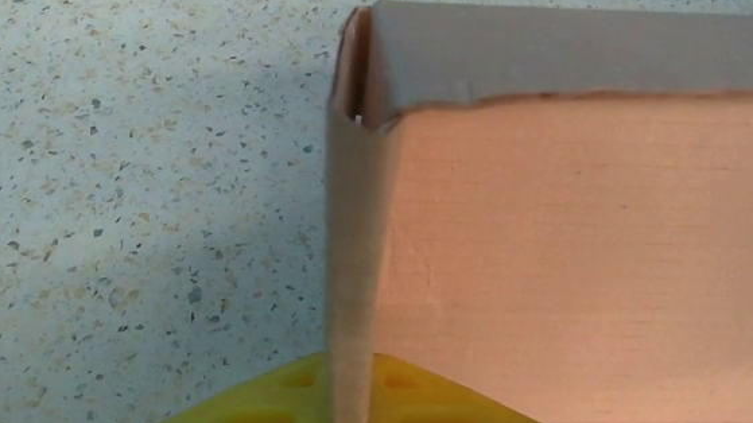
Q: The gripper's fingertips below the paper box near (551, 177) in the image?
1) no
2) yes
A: 2
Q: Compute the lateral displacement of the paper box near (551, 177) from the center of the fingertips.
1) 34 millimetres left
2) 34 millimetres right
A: 2
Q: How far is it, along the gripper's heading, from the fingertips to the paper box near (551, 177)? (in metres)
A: 0.014 metres
